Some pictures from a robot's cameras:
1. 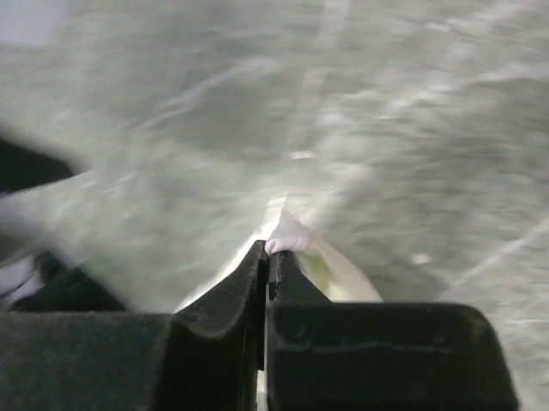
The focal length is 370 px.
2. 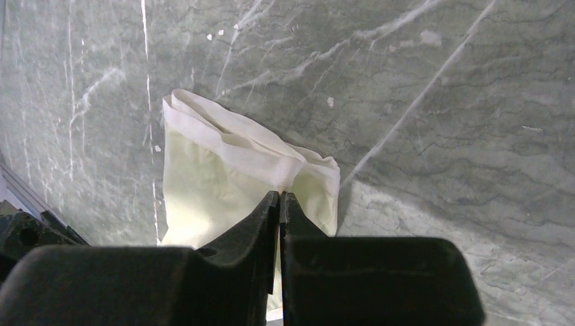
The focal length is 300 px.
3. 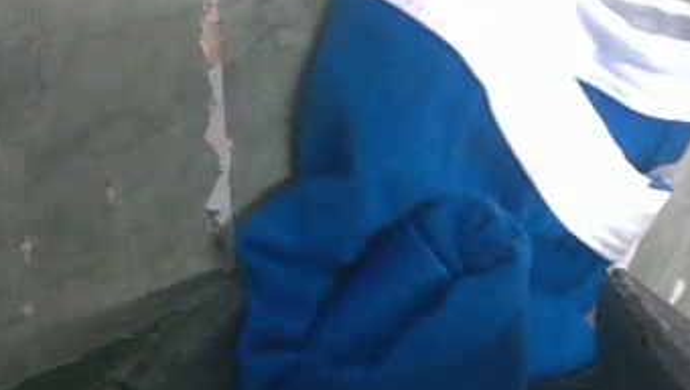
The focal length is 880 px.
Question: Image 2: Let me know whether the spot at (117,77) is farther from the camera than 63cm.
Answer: nope

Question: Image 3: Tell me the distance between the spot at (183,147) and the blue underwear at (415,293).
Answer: about 4.2cm

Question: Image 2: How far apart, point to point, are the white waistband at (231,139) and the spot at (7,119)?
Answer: about 53.6cm

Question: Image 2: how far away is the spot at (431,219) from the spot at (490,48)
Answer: about 8.0cm

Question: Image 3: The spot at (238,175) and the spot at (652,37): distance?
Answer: about 9.9cm

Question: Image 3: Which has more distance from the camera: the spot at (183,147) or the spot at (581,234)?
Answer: the spot at (581,234)

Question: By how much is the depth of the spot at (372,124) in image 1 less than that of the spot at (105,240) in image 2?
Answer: 16.8cm

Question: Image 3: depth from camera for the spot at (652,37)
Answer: about 18.6cm

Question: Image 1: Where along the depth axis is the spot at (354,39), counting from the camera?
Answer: about 24.4cm

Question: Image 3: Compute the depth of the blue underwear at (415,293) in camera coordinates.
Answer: about 14.0cm

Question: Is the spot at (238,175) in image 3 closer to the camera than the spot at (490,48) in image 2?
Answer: nope

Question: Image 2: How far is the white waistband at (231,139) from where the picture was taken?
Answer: about 19.6cm

